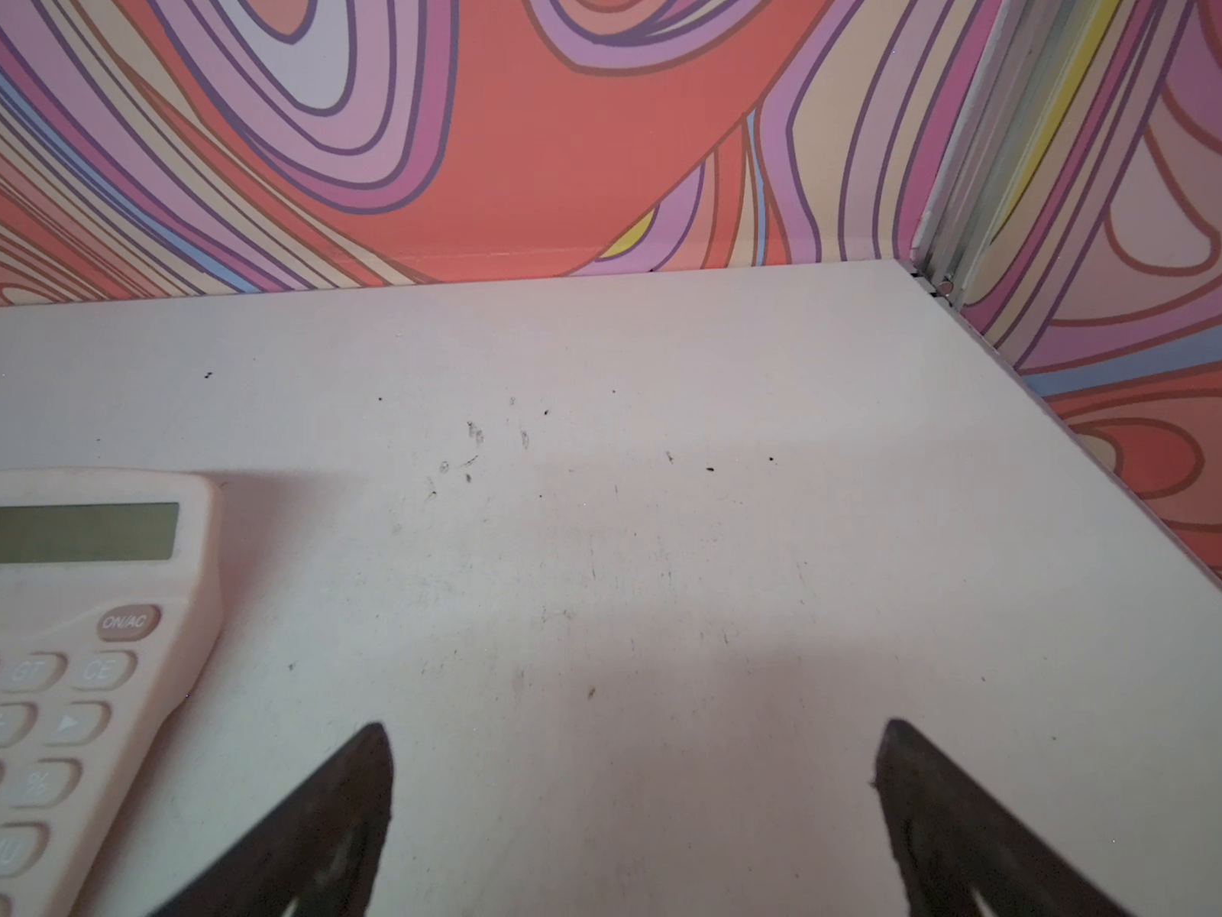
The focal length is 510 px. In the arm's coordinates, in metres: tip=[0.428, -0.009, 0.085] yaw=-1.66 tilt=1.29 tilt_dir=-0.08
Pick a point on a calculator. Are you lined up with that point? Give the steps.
Calculator: pixel (64, 635)
Spot straight below the gripper: (624, 852)
Gap right in the image ≈ -0.176 m
Gap up in the image ≈ 0.049 m
Image right, in the arm's axes = (cos(yaw), sin(yaw)) = (cos(-1.66), sin(-1.66)) = (-0.089, -0.996)
Image up, in the arm's axes = (-sin(yaw), cos(yaw)) = (0.996, -0.089)
Move = gap right × image right + gap up × image up = -0.176 × (-0.089, -0.996) + 0.049 × (0.996, -0.089) = (0.064, 0.171) m
Target = tip + move = (0.428, -0.009) + (0.064, 0.171) = (0.492, 0.162) m
Length of the move = √(0.064² + 0.171²) = 0.183 m
Lined up (within 0.02 m)? 0.183 ≥ 0.02, so no
